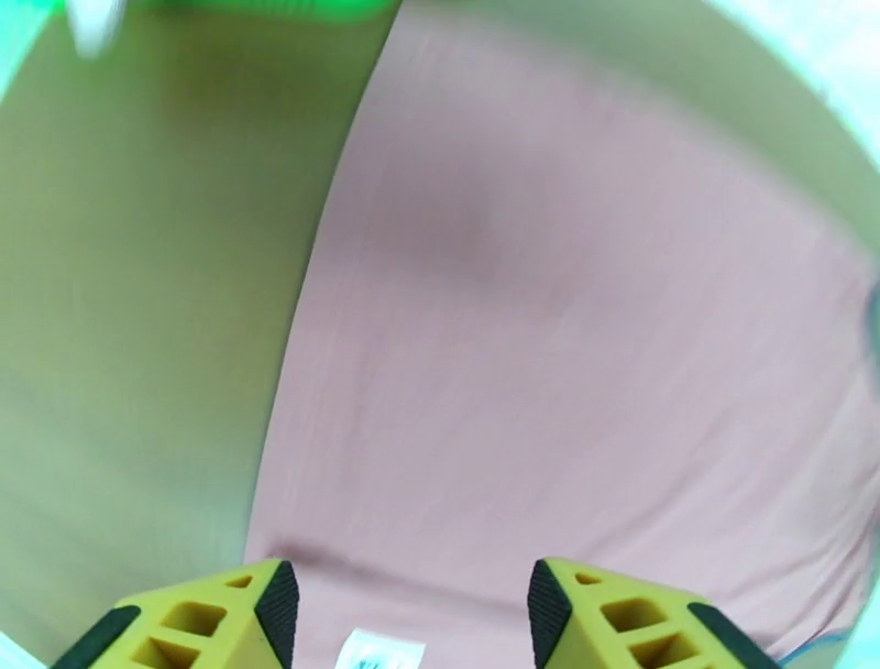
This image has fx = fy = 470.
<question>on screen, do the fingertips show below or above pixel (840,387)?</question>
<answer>below</answer>
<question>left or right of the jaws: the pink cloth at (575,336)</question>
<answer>right</answer>
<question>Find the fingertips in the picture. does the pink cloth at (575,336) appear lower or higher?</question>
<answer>higher</answer>
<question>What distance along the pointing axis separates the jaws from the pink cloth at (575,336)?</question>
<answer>14.4 cm</answer>
